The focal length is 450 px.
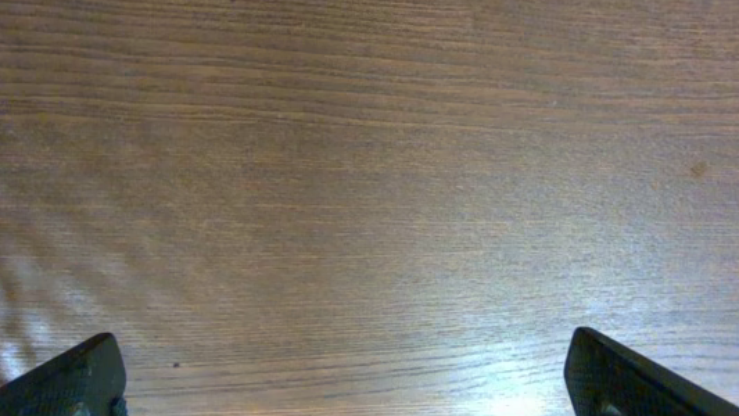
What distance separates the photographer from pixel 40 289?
9.20 inches

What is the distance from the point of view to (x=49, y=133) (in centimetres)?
21.2

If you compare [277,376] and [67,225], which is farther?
[277,376]

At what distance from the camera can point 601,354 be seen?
8.7 cm

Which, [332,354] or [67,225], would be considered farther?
[332,354]

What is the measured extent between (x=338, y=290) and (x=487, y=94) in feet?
0.449

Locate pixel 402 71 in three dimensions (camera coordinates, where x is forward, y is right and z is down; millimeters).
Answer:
(232, 17, -71)

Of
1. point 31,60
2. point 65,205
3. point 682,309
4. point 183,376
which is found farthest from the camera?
point 682,309

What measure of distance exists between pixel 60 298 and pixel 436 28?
0.247 meters

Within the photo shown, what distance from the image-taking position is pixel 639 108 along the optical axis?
260 millimetres

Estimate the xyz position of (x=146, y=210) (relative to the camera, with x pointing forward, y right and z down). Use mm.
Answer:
(231, -118, 1)

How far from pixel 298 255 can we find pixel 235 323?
0.183ft

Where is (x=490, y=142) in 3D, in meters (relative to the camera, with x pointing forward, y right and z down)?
(0.251, 0.066, -0.036)

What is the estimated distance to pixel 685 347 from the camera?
318mm

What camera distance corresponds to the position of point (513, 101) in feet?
0.810

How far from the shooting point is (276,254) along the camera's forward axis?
250 millimetres

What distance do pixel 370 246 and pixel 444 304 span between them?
0.200 ft

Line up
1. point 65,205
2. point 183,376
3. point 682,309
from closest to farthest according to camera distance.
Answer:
point 65,205 < point 183,376 < point 682,309

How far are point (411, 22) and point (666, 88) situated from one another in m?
0.152

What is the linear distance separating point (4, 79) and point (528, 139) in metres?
0.268

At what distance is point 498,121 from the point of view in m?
0.249

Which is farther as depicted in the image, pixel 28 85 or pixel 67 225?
pixel 67 225

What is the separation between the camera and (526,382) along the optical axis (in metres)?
0.305
